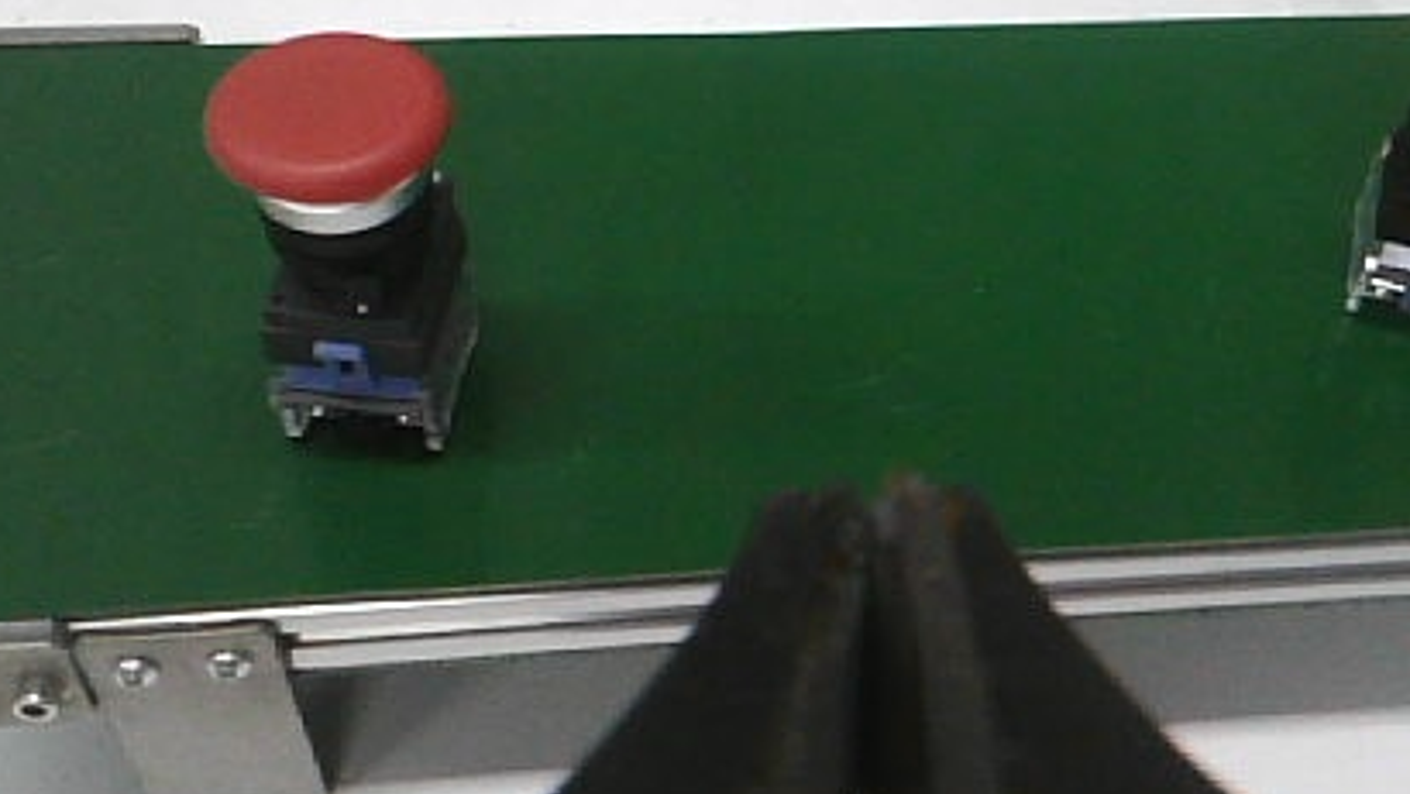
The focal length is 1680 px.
Give your best guess for how wide the red button is.
3.7 centimeters
Which of these is closer to the viewer: the red button or the green conveyor belt?
The red button
How far does the green conveyor belt at 1026,266 sit from the red button at 324,118?
15.2 centimeters
